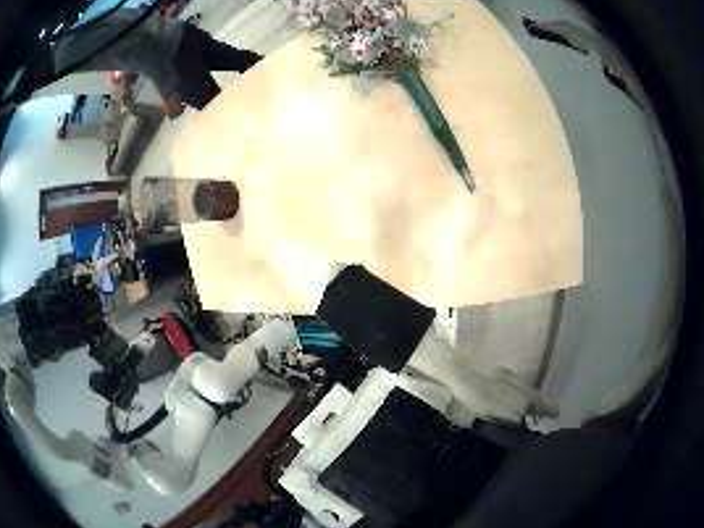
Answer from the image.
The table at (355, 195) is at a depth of 39.9 cm.
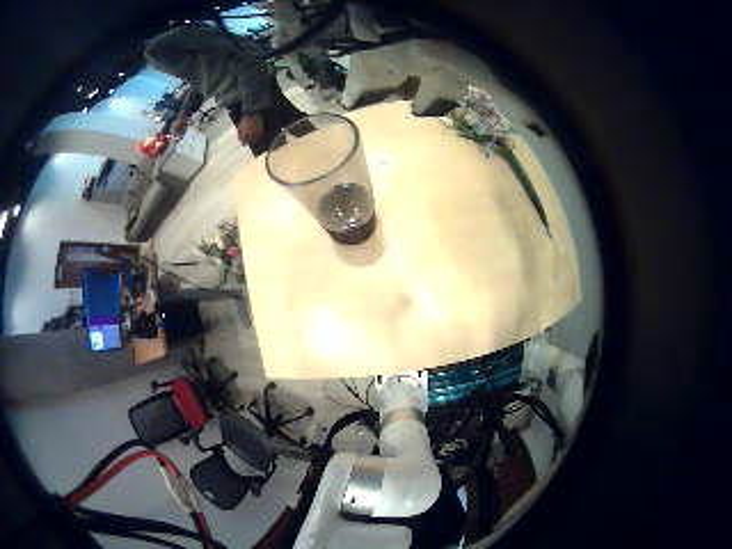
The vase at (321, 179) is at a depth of 14.7 cm.
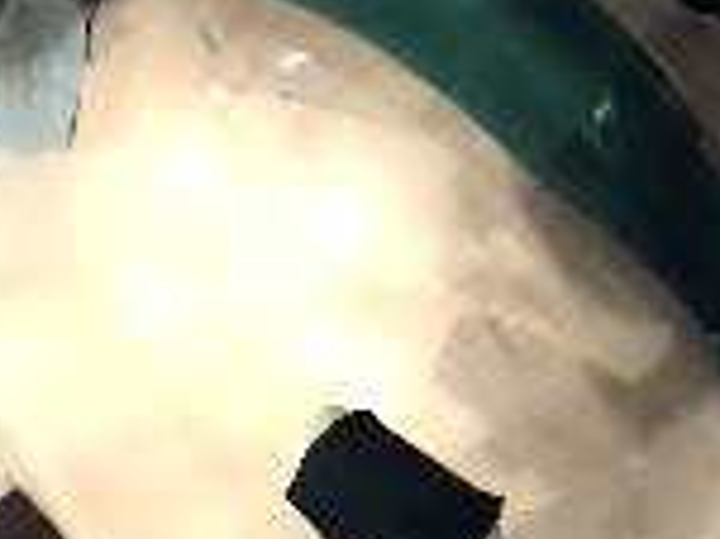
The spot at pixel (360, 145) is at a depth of 9.4 cm.
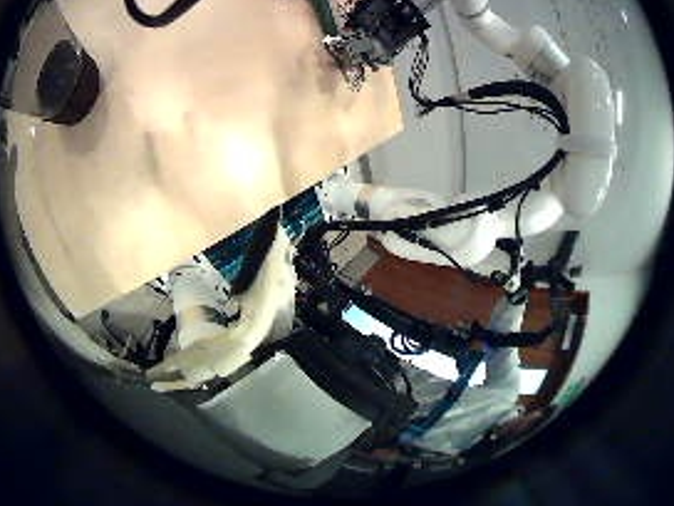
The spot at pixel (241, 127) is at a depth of 26.9 cm.
